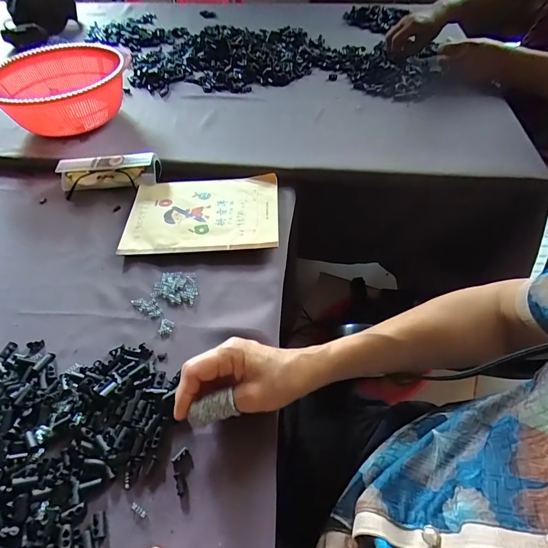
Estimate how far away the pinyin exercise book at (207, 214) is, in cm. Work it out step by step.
Opposite edges: (128, 218), (278, 210)
Real span ≈ 21.0 cm
Apparent span = √((278 − 128)² + (218 − 210)²) = 150 px
Focal length ≈ 360 px
Distance from the camera = focal length × real span / apparent span = 360 × 21.0 / 150 = 50.4 cm
